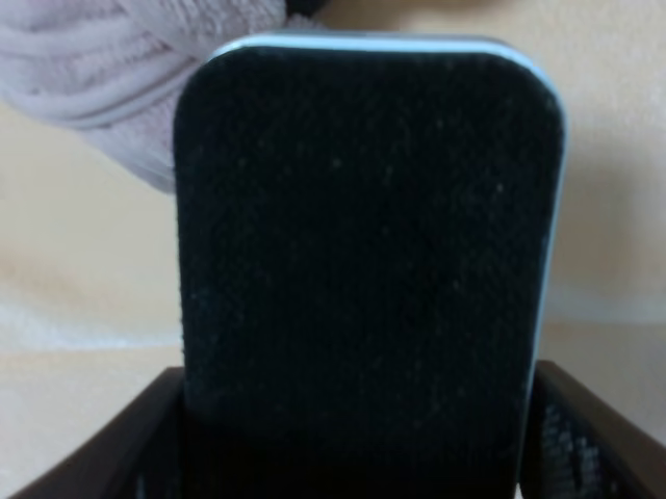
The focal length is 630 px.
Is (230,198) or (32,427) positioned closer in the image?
(230,198)

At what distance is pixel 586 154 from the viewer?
0.771 ft

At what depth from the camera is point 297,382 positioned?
0.107 m

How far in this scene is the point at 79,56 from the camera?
0.558 feet

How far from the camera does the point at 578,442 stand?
0.108 m

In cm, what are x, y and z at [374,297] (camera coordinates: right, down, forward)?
(0.6, 0.8, 10.2)

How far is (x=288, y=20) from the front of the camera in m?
0.195

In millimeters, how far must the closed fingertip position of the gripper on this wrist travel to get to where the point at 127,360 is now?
146

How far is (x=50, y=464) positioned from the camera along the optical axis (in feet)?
0.278

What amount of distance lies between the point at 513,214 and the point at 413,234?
0.015 meters

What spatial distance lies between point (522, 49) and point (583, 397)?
6.24 inches

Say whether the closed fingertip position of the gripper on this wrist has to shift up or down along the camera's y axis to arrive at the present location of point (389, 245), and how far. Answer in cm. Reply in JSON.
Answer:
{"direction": "up", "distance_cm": 3.1}

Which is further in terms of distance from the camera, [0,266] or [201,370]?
[0,266]

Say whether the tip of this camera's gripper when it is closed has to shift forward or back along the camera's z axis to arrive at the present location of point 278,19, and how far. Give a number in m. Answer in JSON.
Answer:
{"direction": "forward", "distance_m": 0.064}

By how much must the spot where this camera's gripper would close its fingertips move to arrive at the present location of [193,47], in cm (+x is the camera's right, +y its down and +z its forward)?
(-4.0, -8.3, 4.8)

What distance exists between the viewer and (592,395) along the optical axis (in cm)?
10.7

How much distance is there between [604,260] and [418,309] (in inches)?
6.44

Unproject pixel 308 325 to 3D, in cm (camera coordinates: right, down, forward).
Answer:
(-0.4, 1.2, 10.4)

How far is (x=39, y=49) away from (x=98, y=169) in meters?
0.067

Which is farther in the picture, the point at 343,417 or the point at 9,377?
the point at 9,377

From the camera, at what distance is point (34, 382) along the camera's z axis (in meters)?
0.242

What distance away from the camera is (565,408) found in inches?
4.35

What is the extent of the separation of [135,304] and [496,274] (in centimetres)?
17.2

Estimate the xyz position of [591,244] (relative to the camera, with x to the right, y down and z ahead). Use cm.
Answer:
(9.6, -0.2, 23.9)
